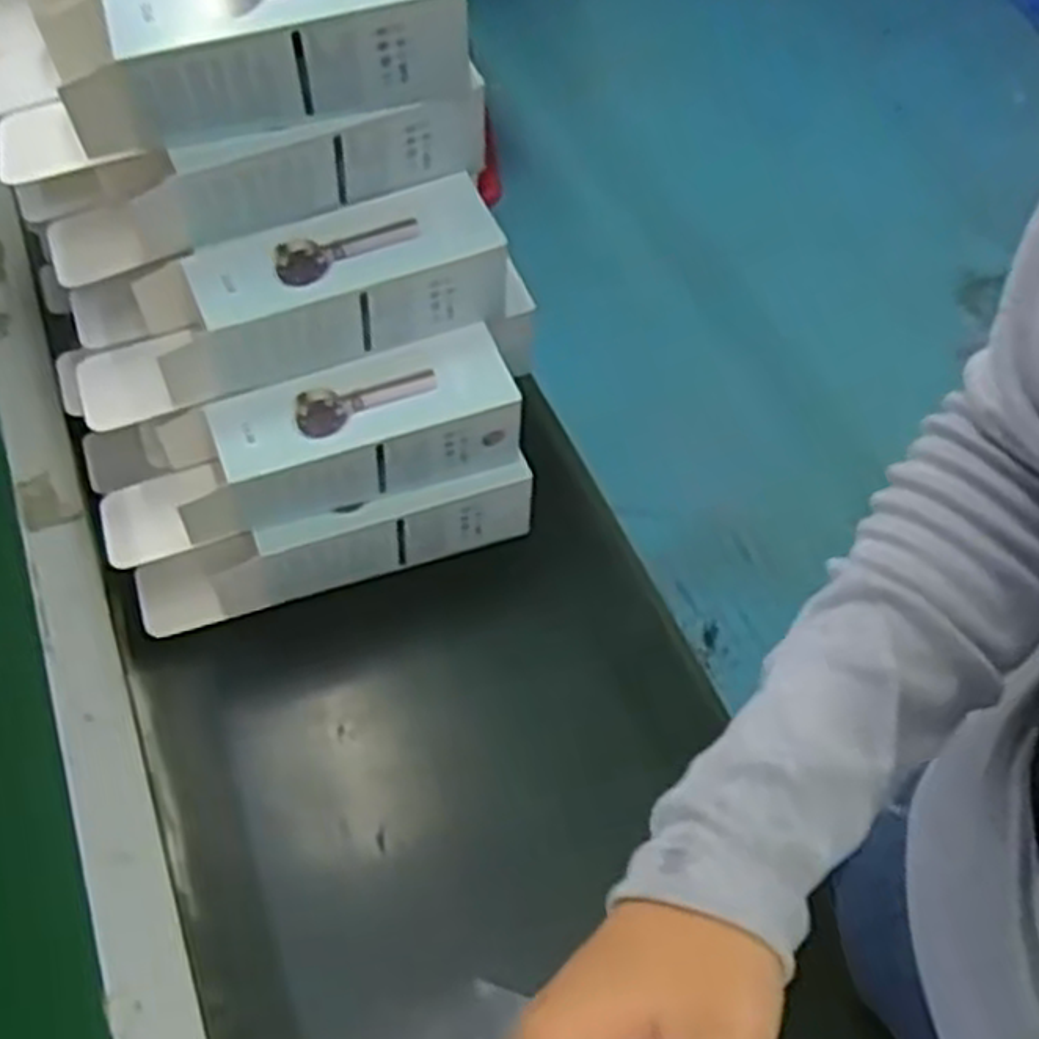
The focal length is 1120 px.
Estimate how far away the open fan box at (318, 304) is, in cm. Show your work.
Opposite edges: (80, 363), (506, 238)
Actual size: about 23.8 cm
Size in the image = sqrt((506 - 80)^2 + (363 - 238)^2) = 444 px
Distance = focal length * actual size / size in the image = 1120 * 23.8 / 444 = 60.0 cm
